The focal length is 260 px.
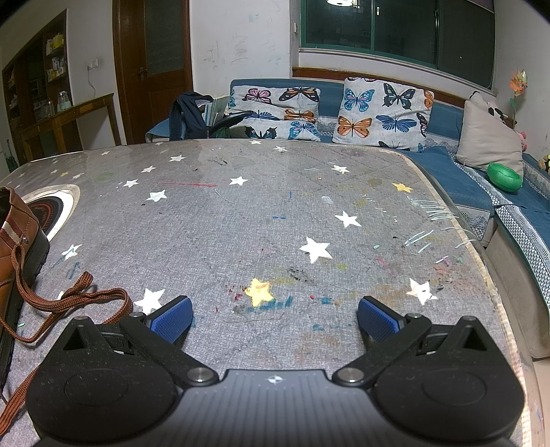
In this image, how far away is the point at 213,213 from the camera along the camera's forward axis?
24.1 centimetres

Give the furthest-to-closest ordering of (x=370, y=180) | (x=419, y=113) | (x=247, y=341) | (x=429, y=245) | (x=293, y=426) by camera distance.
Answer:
(x=419, y=113)
(x=370, y=180)
(x=429, y=245)
(x=247, y=341)
(x=293, y=426)

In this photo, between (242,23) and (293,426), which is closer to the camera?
(293,426)

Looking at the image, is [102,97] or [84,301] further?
[102,97]

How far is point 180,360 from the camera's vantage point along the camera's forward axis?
0.06m

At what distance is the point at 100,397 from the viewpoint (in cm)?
3.8

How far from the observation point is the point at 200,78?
1.68 m

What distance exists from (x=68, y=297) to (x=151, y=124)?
2666mm

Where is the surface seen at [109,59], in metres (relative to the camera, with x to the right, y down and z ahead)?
(-1.571, -1.704, 1.590)

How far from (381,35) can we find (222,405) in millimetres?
2736

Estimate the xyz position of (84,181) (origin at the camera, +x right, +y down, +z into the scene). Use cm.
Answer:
(-31.7, -9.5, 33.2)

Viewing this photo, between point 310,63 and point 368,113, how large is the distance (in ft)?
3.28

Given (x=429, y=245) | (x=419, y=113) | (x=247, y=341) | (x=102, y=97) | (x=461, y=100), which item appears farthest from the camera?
(x=102, y=97)

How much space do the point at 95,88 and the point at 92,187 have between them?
2.59 meters

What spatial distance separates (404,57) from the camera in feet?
5.72

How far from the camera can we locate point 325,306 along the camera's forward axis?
6.10 inches

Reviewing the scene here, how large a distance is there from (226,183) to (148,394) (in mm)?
267

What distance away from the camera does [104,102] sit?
175.2 centimetres

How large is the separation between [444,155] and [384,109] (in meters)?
0.52

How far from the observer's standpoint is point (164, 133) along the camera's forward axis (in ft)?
3.76

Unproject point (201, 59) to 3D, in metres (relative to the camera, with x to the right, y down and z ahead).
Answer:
(-0.566, -1.394, 1.575)

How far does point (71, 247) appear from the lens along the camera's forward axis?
19.9 cm
